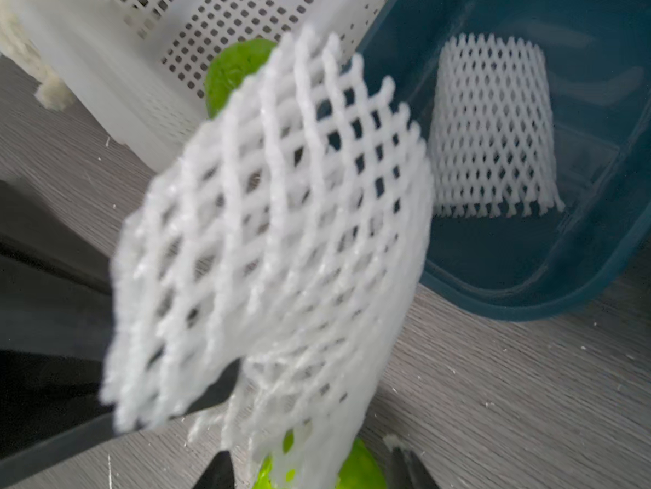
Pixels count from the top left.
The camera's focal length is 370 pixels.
What's the distance to point 488,385 from the camera position? Measure in metres. Reply in plain English.
=> 0.216 meters from the camera.
What's the as-the-crow-flies distance from point 490,465 to point 591,122? Measure in metres. Reply in plain English.
=> Approximately 0.197 meters.
Tell me the distance between the camera and point 325,164. Measure in metres. Reply in plain English.
=> Around 0.078 meters.
Find the distance between point 583,223 and the camera. Measure in metres. Reply in plain English.
=> Point 583,223 sits about 0.212 meters away.
Depth of point 490,465 from the viewer? Measure in metres. Reply in plain English.
=> Depth: 0.206 meters.
What's the 3D distance point 456,468 to point 560,203? Measure in metres. Reply in plain English.
=> approx 0.155 meters
Along the viewing direction, how far away is point 560,203? Measure in metres. Reply in plain English.
=> Somewhere near 0.215 meters.
